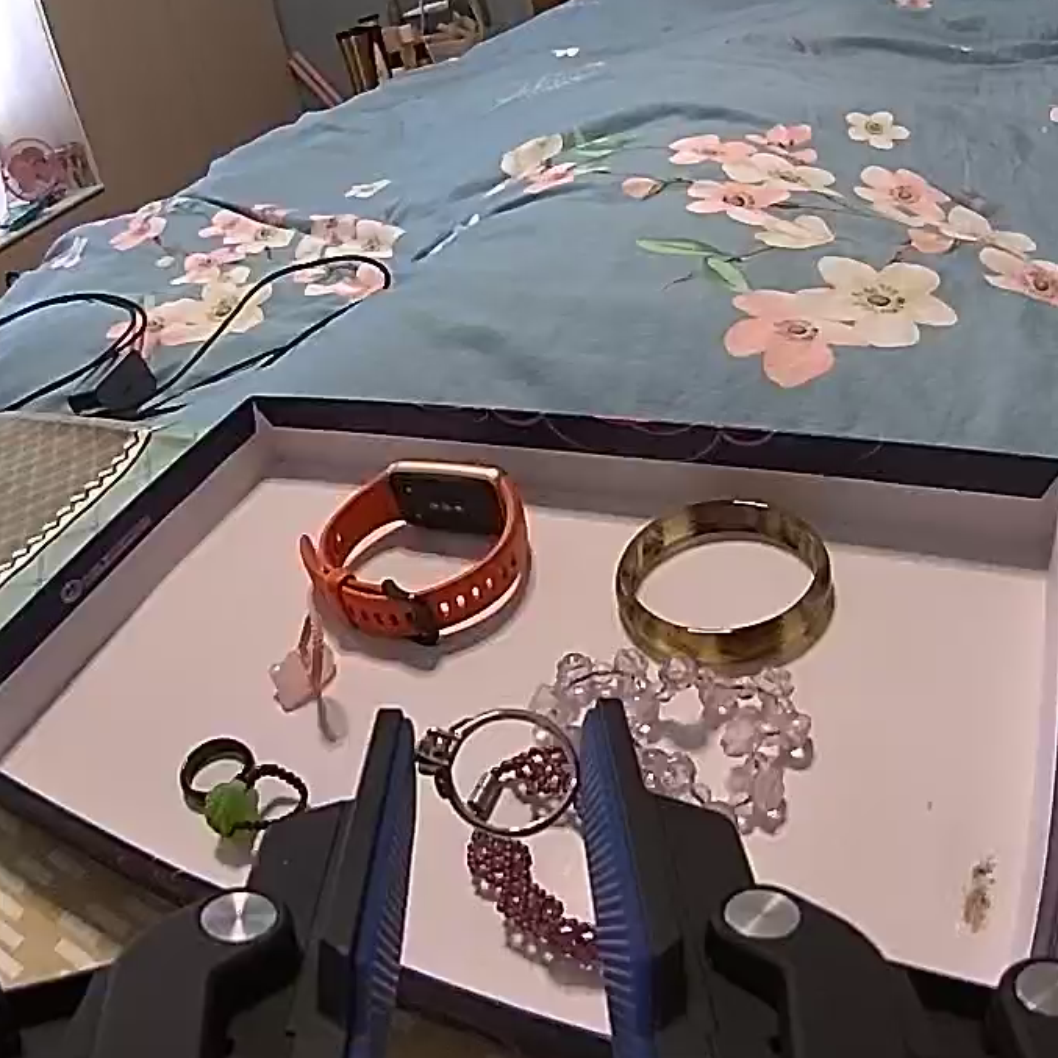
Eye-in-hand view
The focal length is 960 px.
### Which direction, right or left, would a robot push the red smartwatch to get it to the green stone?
Left.

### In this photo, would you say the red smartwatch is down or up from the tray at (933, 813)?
Up.

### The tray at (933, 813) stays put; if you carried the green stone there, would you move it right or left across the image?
Right.

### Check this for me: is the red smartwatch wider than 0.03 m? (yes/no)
Yes.

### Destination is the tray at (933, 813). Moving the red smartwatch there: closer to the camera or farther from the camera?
Closer.

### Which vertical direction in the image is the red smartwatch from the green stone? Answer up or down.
Up.

